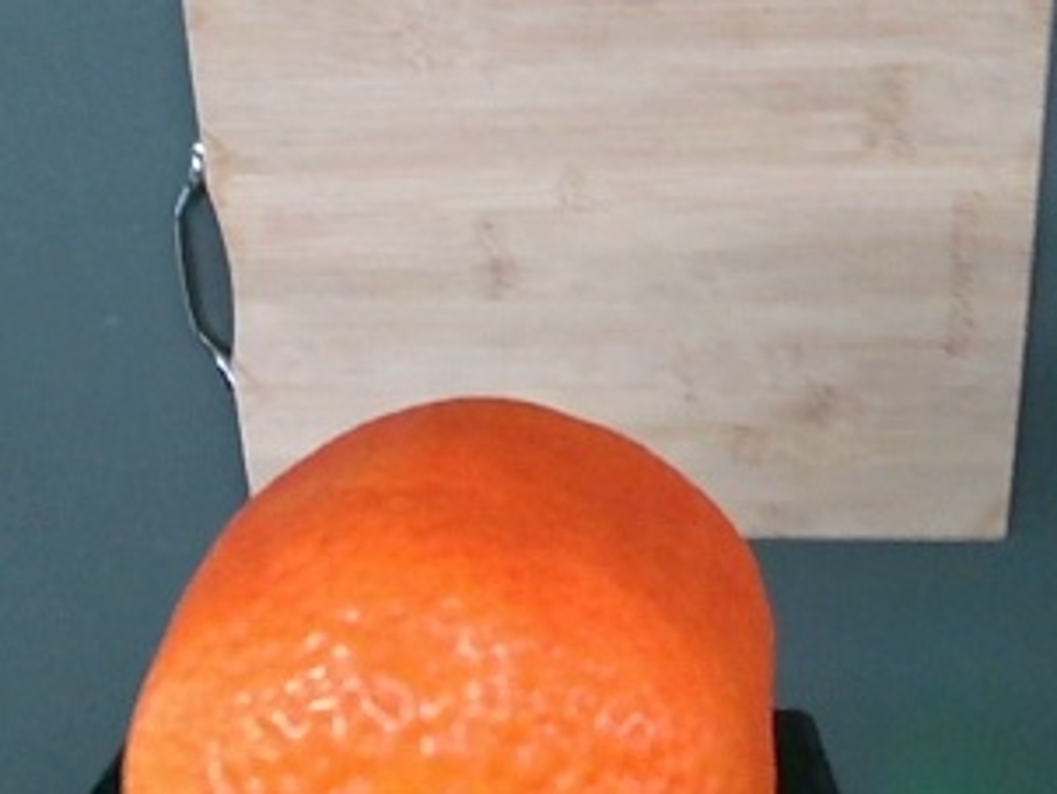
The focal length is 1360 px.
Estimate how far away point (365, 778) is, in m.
0.115
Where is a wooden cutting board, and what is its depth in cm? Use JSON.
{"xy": [712, 215], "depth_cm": 53.7}
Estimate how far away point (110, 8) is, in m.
0.543
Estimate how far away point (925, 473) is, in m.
0.569
